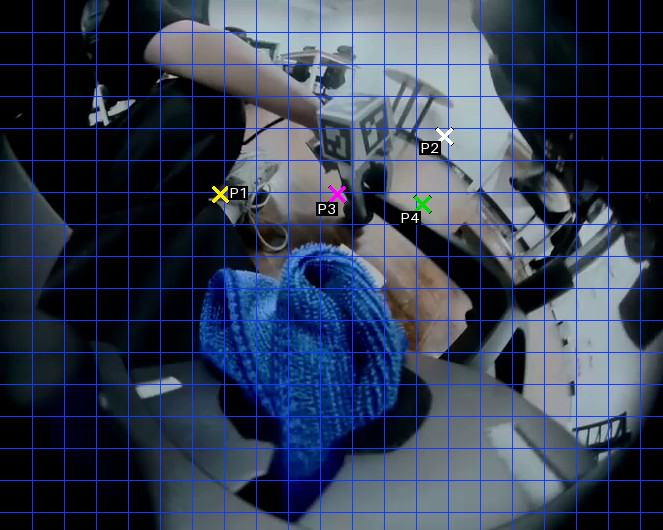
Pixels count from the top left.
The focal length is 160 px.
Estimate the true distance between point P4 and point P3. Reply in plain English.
Roughly 38.7 centimetres in a straight line.
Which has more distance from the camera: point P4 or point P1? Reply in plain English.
That would be point P4.
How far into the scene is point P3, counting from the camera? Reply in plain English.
Depth: 42.3 centimetres.
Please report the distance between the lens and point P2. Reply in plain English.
Roughly 157.3 centimetres from the viewpoint.
